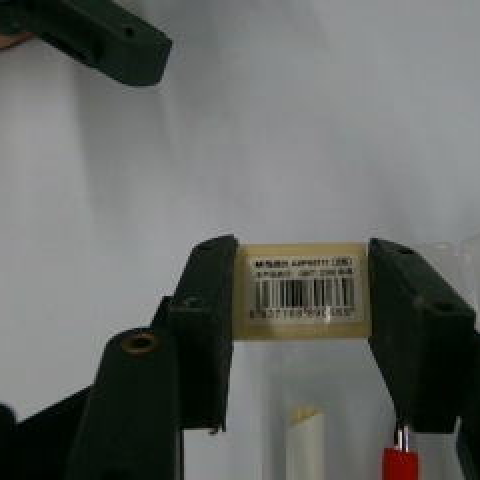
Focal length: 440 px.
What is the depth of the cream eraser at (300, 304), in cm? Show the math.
Physical span ≈ 1.8 cm
Edges: (299, 245), (301, 337)
Span in the image = √((301 − 299)² + (337 − 245)²) = 92 px
Distance = focal length × physical span ÷ span in the image = 440 × 1.8 ÷ 92 = 8.6 cm
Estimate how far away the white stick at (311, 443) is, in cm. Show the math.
Physical span ≈ 1.3 cm
Edges: (287, 443), (325, 443)
Span in the image = 325 − 287 = 38 px
Distance = focal length × physical span ÷ span in the image = 440 × 1.3 ÷ 38 = 15.1 cm
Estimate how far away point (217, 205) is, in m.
0.189
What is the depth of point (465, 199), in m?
0.188
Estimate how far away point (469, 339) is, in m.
0.064
